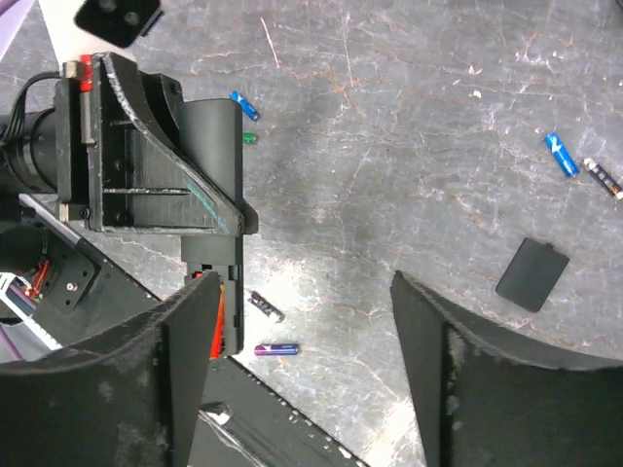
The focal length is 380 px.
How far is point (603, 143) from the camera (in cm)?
32.9
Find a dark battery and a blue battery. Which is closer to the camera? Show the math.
Dark battery: pixel (258, 301), depth ~ 38.8 cm
Blue battery: pixel (552, 140), depth ~ 33.2 cm
Compare the depths: 33.2 < 38.8
Closer to the camera: blue battery
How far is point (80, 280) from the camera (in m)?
0.443
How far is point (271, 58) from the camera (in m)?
0.426
